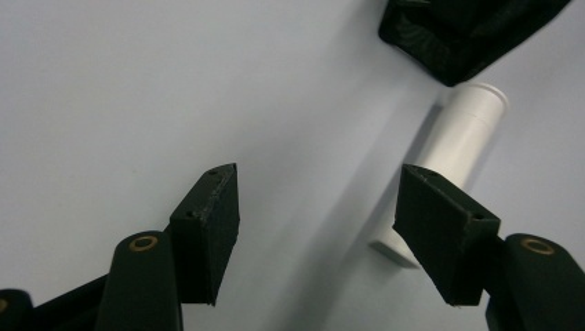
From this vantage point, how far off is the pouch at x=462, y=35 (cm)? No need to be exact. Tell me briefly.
The estimated depth of the pouch at x=462, y=35 from the camera is 14 cm.
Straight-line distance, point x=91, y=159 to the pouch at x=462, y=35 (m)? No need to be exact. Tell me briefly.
The straight-line distance between point x=91, y=159 and the pouch at x=462, y=35 is 0.19 m.
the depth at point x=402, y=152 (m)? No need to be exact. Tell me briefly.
Relative to the camera, point x=402, y=152 sits at a depth of 0.15 m.
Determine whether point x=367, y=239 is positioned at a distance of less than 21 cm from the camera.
Yes.
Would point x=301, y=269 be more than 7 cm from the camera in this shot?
Yes.
